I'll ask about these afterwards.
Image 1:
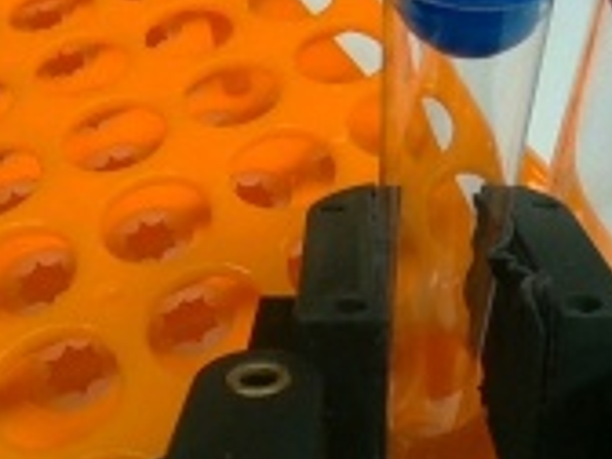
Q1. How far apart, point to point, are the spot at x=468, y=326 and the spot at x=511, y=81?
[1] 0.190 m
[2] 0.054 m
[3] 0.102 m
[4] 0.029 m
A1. 4

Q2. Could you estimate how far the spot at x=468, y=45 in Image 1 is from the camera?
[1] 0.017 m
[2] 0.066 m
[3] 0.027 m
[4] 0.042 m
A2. 2

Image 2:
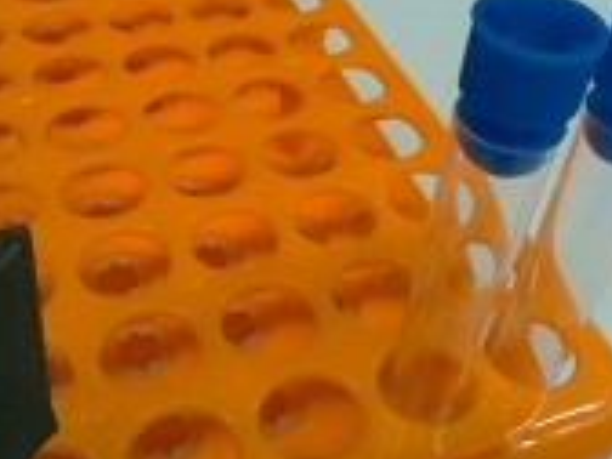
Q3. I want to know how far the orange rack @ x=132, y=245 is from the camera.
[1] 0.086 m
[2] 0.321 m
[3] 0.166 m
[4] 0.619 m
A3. 3

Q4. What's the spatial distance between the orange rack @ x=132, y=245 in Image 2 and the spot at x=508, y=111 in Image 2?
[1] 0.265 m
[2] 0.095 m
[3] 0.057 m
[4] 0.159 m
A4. 2

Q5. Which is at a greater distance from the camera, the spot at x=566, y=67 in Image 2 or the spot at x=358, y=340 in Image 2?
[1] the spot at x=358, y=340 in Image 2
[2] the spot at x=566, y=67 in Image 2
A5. 1

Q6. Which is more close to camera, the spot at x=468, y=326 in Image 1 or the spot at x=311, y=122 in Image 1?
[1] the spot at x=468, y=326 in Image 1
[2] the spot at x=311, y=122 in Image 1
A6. 1

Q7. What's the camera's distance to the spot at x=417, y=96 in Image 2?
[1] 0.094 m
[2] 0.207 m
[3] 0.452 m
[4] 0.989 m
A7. 2

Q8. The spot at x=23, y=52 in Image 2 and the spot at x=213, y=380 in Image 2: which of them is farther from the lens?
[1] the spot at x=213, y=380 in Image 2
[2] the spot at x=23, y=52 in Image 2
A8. 2

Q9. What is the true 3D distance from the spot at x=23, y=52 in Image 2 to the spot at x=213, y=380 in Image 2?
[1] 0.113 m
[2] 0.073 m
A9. 1

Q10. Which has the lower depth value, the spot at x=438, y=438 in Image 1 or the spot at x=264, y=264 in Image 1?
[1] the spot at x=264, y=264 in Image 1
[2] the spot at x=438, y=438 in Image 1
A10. 2

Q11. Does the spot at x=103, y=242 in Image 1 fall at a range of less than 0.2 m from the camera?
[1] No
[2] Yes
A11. 2

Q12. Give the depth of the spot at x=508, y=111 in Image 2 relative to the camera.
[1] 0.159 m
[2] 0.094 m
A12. 2

